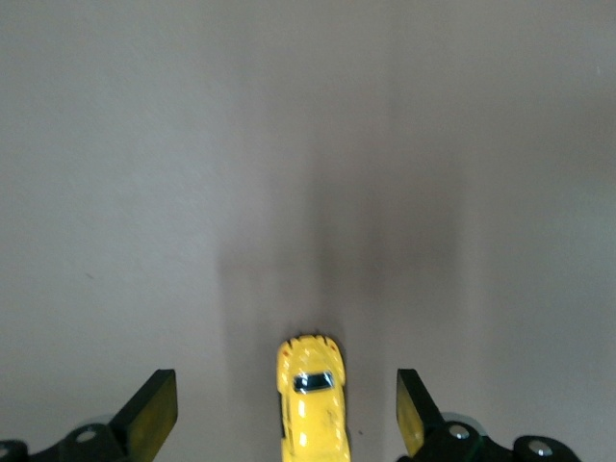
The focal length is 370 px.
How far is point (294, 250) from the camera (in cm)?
24.6
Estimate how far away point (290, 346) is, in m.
0.24
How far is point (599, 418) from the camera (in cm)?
28.9
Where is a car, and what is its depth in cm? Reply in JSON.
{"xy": [314, 399], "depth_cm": 22.4}
